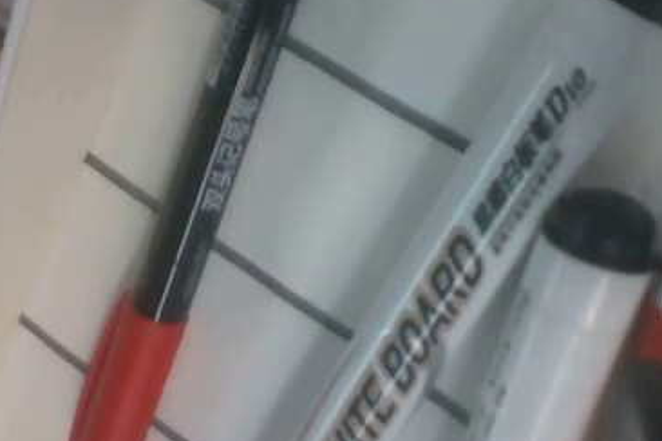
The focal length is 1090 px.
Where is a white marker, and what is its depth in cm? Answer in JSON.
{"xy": [572, 84], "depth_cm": 15.1}
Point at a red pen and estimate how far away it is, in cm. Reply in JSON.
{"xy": [141, 338], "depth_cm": 19.9}
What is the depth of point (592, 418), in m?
0.167
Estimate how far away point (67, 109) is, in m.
0.198
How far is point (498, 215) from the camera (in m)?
0.158
